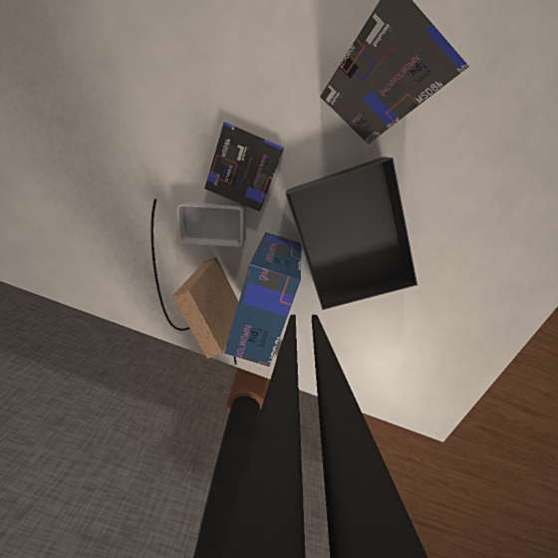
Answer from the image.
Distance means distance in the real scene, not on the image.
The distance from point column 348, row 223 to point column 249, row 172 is 19 centimetres.
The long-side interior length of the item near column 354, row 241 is 20 centimetres.
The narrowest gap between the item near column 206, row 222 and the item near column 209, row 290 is 3 centimetres.
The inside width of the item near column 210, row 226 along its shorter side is 6 centimetres.
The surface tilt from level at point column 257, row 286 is 0°.
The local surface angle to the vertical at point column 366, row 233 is 90°.
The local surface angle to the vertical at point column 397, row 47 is 24°.
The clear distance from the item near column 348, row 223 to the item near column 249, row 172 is 3 centimetres.
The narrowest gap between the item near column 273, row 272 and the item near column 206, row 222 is 3 centimetres.
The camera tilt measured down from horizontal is 68°.
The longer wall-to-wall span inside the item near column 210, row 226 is 11 centimetres.
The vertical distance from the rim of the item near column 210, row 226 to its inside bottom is 3 centimetres.
